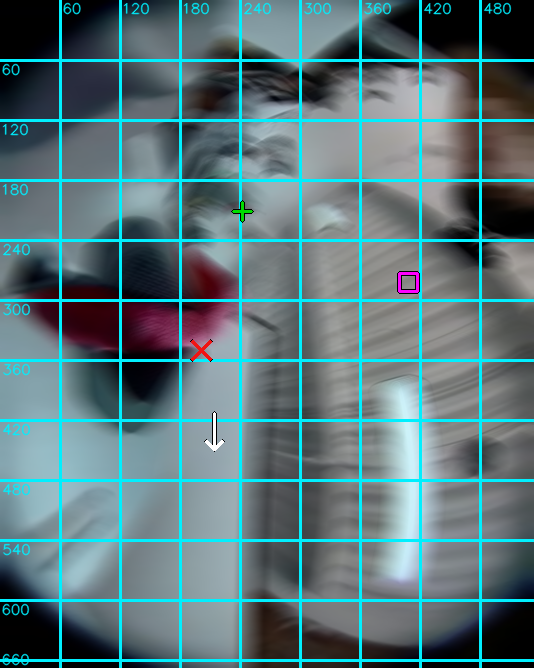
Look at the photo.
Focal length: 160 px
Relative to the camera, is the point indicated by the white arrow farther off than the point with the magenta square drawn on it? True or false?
False.
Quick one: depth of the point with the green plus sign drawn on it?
2.786 m.
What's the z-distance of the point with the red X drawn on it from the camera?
0.275 m.
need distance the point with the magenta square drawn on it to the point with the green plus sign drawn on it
3.171 m.
